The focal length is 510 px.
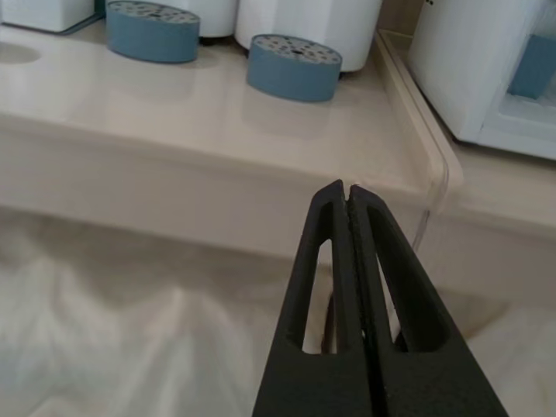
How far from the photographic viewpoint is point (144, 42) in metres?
0.642

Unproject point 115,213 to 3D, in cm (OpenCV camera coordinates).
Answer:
(-16.0, 0.5, 50.6)

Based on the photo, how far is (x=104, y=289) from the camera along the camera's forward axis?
71.2 cm

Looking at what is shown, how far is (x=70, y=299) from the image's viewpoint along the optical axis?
706mm

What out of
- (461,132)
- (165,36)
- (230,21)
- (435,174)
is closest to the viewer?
(435,174)

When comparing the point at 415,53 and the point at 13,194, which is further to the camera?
the point at 415,53

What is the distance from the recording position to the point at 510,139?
22.48 inches

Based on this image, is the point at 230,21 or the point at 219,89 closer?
the point at 219,89

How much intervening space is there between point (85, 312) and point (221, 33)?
1.474 ft

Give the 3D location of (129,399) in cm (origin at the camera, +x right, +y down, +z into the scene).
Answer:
(-21.2, 27.3, 72.1)

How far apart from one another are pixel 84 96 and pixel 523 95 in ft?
1.716

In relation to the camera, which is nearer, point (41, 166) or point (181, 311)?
point (41, 166)

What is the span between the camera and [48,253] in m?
0.724

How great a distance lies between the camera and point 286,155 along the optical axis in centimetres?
48.6

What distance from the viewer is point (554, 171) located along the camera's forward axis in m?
0.582

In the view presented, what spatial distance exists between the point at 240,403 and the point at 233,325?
0.124 m

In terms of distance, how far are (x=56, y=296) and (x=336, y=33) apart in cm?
53.1

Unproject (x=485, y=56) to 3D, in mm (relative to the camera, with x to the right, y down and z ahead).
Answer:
(222, -163, 531)

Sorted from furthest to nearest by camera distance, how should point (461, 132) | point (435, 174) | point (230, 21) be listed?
point (230, 21) > point (461, 132) > point (435, 174)

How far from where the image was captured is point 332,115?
1.985 feet

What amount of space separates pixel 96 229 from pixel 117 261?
0.224 ft

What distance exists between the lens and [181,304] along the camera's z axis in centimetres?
70.4

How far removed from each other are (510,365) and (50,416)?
667 mm
